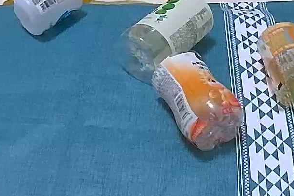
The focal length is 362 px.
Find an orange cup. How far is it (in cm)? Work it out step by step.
Location: (200, 100)
Edge pixels: (165, 58), (228, 141)
Apparent size = √((228 − 165)² + (141 − 58)²) = 104 px
Real size ≈ 9.9 cm
Distance from the camera = focal length × real size ÷ apparent size = 362 × 9.9 ÷ 104 = 34.5 cm
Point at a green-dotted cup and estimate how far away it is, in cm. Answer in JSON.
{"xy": [171, 32], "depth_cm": 36.5}
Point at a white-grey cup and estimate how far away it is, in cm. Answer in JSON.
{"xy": [47, 2], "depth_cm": 41.3}
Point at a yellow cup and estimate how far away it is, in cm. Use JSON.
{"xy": [292, 63], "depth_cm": 34.4}
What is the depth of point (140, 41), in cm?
37.2
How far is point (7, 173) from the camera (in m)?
0.336
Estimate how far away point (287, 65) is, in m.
0.347
